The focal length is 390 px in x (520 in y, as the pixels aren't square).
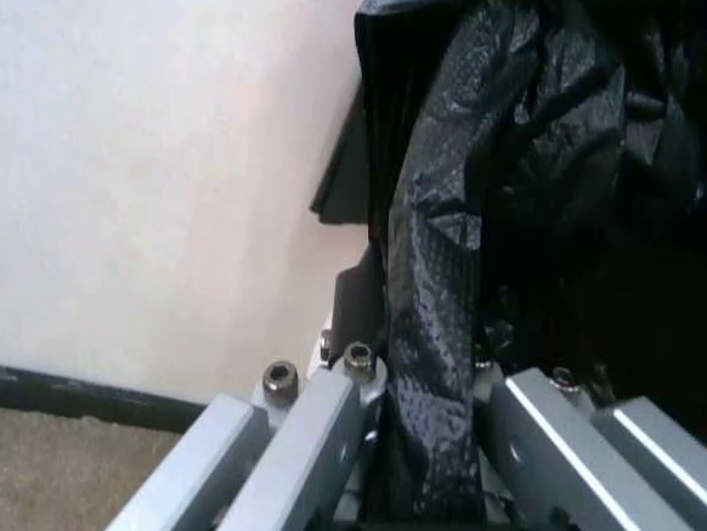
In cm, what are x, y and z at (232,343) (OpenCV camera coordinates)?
(-14.3, 7.0, 46.9)

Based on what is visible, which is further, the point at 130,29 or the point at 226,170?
the point at 226,170

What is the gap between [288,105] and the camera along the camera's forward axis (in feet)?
1.073

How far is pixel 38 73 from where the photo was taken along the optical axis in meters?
0.292

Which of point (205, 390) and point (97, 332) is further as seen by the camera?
point (205, 390)

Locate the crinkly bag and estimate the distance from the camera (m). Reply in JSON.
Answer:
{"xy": [556, 150], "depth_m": 0.112}

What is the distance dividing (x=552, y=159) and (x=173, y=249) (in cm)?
36.3

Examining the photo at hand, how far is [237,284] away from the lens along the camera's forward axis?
0.423 m

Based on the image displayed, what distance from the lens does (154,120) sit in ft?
1.052

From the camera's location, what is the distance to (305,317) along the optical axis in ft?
1.515

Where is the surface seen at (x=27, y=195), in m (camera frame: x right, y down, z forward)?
(-0.282, -0.046, 0.340)

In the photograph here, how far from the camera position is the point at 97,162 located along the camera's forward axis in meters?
0.333

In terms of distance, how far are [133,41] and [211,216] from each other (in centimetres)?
12.8

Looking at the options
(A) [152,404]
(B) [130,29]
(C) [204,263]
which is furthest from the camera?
(A) [152,404]

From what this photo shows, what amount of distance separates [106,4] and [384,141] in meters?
0.258

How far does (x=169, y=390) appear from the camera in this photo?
19.67 inches

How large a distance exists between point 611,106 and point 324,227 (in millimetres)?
308

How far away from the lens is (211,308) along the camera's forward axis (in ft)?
1.427
